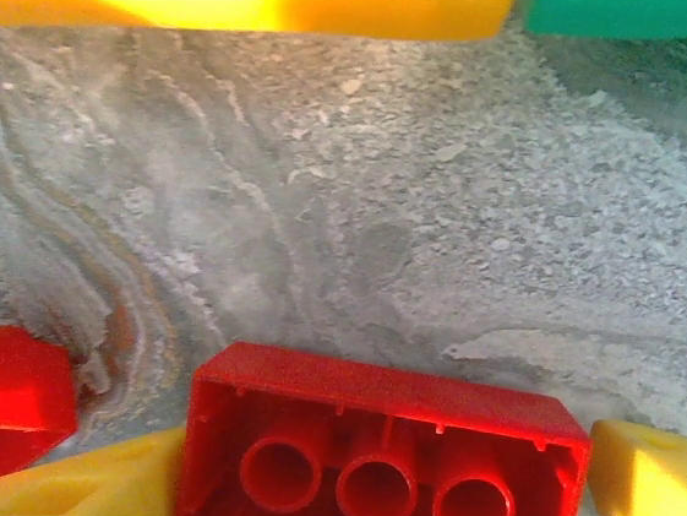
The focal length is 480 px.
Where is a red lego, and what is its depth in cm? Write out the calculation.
Location: (325, 459)
Edges: (187, 444), (579, 497)
Span in the image = sqrt((579 - 187)**2 + (497 - 444)**2) = 396 px
Real span ~ 6.5 cm
Depth = focal length * real span / span in the image = 480 * 6.5 / 396 = 7.9 cm
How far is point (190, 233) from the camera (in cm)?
9.7
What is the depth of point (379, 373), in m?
0.093
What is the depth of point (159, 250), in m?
0.097
